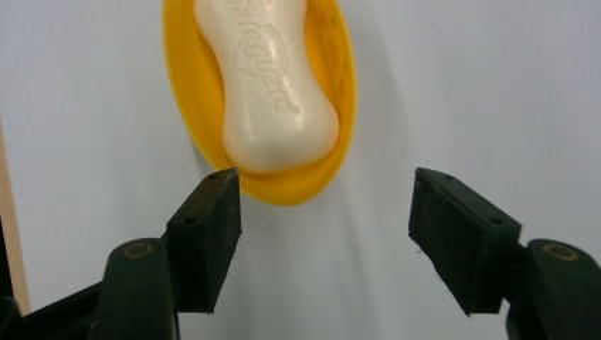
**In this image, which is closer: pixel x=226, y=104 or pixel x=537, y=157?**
pixel x=226, y=104

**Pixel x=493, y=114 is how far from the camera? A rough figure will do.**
181 millimetres

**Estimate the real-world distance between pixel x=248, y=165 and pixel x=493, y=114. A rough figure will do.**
149 millimetres

